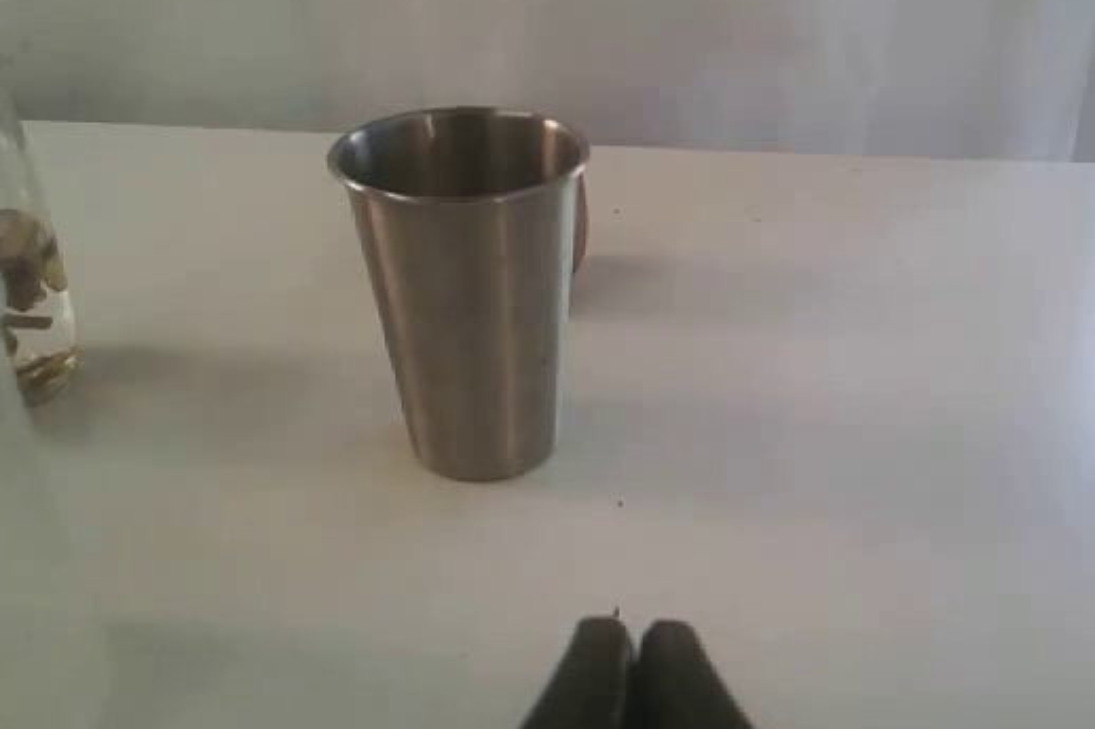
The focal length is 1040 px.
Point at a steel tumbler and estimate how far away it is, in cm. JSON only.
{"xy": [468, 292], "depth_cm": 34.5}
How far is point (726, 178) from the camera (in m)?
0.679
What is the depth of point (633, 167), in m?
0.694
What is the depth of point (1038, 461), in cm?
41.8
